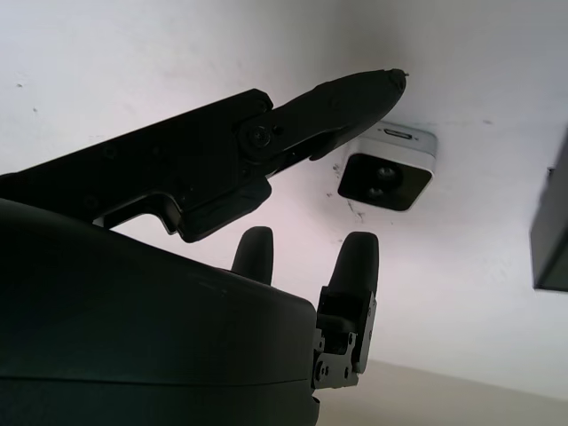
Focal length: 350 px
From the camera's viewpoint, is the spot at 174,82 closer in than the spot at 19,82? yes
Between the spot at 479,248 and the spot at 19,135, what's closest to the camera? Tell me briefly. Closer: the spot at 479,248
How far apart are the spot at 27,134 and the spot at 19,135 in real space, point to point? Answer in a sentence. That's roughly 10 mm.
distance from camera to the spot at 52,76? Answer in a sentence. It's 208 mm away.
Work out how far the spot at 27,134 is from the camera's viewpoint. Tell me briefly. 275 mm from the camera.
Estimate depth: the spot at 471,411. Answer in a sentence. It's roughly 725 mm from the lens.
